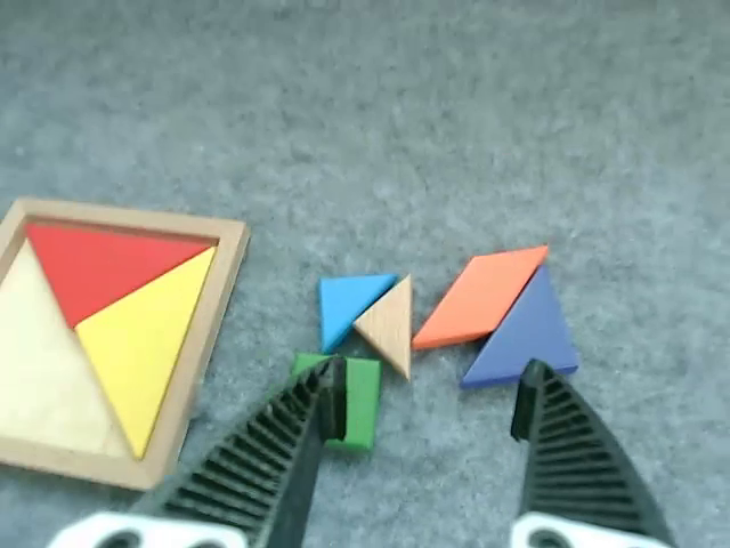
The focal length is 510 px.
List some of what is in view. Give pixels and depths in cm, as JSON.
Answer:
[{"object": "green square", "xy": [362, 402], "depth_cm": 19.7}, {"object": "purple triangle", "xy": [528, 328], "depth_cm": 20.6}]

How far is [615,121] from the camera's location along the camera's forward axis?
0.871 feet

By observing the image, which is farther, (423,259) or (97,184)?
(97,184)

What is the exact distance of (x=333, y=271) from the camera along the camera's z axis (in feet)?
0.772

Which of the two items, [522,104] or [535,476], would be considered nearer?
[535,476]

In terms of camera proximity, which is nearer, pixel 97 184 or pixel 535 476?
pixel 535 476

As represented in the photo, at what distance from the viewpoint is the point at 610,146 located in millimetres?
258

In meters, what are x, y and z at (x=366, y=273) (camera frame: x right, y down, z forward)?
(-0.005, 0.000, 0.233)

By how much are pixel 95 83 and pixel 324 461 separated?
0.258m

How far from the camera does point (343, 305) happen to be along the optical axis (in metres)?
0.217

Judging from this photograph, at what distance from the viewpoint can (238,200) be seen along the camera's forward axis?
10.14 inches

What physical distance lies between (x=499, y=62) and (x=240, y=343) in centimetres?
20.9

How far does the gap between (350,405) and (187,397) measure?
65mm

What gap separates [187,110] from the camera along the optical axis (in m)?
0.290

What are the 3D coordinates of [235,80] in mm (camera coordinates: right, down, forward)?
(-83, -112, 299)

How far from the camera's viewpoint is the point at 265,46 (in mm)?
311

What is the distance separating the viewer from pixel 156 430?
198 mm

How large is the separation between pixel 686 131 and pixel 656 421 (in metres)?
0.151
